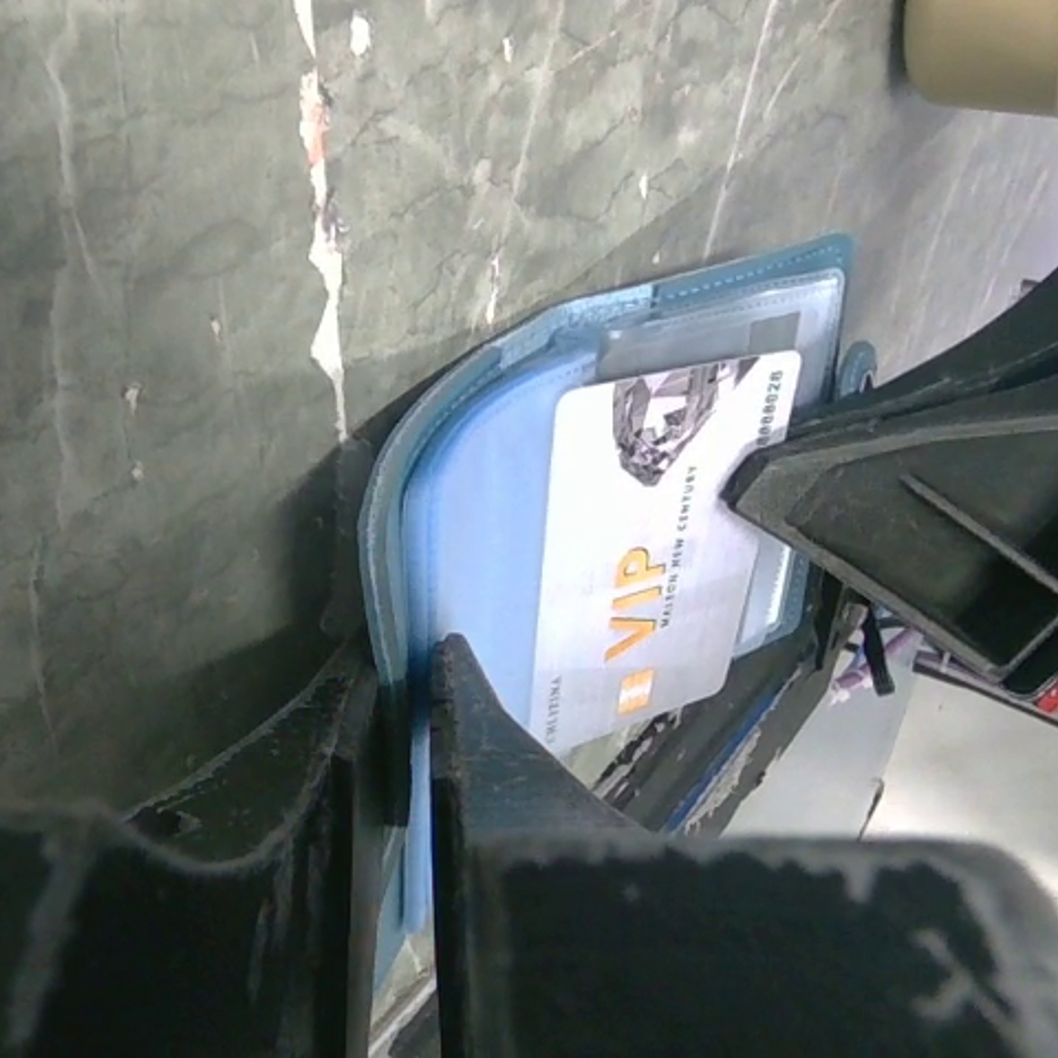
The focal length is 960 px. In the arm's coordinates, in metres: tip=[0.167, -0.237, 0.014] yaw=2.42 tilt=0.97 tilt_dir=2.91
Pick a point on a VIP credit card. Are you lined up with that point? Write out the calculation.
VIP credit card: at (653, 549)
Where the gripper would land if lowered vertically: (360, 621)
Error right in the picture: about 0.060 m
Error up in the picture: about -0.005 m (measured parallel to the ground, though from here the point appears above the landing spot)
Picture right, in the arm's axes = (cos(yaw), sin(yaw)) = (cos(2.42), sin(2.42)) = (-0.751, 0.661)
Picture up, in the arm's axes = (-sin(yaw), cos(yaw)) = (-0.661, -0.751)
Move = error right * picture right + error up * picture up = 0.060 * (-0.751, 0.661) + (-0.005) * (-0.661, -0.751) = (-0.042, 0.043) m
Goal = tip + move = (0.167, -0.237) + (-0.042, 0.043) = (0.125, -0.194) m
Length of the move = sqrt((-0.042)^2 + 0.043^2) = 0.060 m
Lined up (within 0.02 m)? 0.060 >= 0.02, so no
